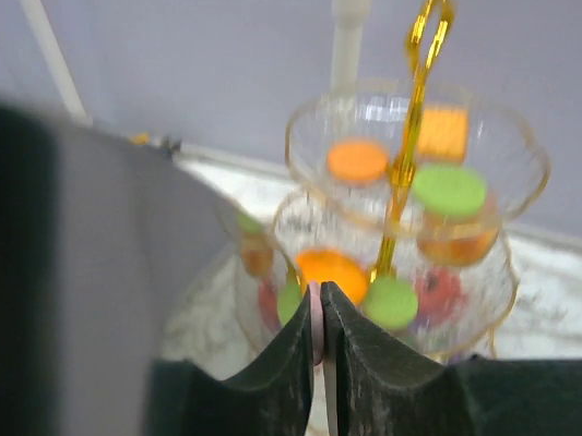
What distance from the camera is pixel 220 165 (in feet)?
2.159

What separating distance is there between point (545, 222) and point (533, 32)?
0.243 metres

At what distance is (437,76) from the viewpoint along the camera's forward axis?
48.5 centimetres

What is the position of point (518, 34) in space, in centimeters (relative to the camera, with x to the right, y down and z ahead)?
(22.5, -18.3, 43.0)

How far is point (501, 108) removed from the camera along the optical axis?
1.578 feet

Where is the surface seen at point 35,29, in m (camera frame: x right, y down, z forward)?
(-0.331, -0.244, 0.557)

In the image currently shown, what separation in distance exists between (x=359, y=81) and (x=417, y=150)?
0.881 feet

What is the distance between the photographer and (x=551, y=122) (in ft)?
1.542

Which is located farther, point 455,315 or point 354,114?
point 455,315

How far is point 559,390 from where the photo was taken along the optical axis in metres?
0.031

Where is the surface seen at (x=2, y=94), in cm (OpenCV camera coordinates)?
(-49.3, -21.2, 72.9)

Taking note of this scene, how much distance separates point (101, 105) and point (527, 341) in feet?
2.304

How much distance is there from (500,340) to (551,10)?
32.6 cm

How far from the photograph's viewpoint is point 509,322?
1.490 feet

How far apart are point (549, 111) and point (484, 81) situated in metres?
0.077

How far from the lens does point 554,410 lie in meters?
0.030

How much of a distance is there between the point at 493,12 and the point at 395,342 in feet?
1.458

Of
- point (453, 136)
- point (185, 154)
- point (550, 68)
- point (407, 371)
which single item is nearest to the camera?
point (407, 371)

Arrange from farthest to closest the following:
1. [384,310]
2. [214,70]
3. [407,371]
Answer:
[214,70] → [384,310] → [407,371]

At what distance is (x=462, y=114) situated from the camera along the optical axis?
299 millimetres

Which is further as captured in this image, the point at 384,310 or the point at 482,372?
the point at 384,310

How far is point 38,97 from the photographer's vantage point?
0.758m

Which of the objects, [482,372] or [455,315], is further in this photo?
[455,315]
